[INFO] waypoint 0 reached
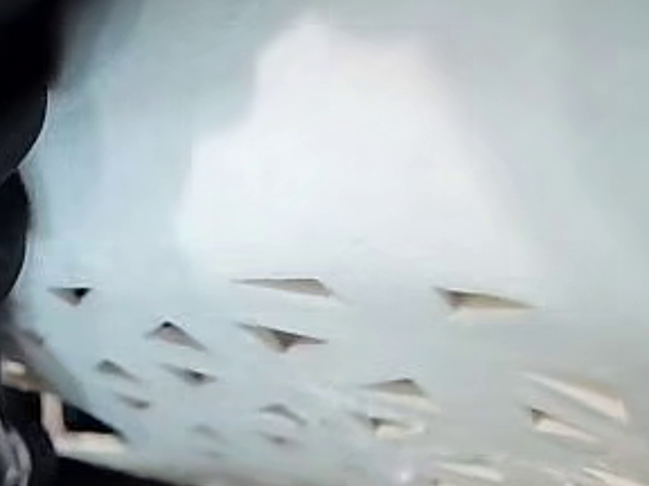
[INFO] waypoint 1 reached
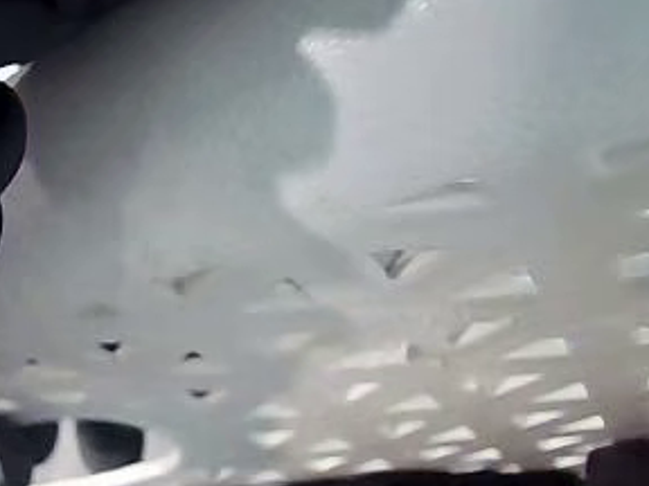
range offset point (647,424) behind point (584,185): 56 millimetres
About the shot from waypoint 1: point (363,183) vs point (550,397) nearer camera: Point (363,183)
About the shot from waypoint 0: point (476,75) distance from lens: 52 millimetres
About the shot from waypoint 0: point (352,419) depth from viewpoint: 82 millimetres
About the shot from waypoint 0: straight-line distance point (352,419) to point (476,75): 45 millimetres
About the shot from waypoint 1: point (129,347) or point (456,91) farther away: Point (129,347)
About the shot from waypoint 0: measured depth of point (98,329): 79 millimetres
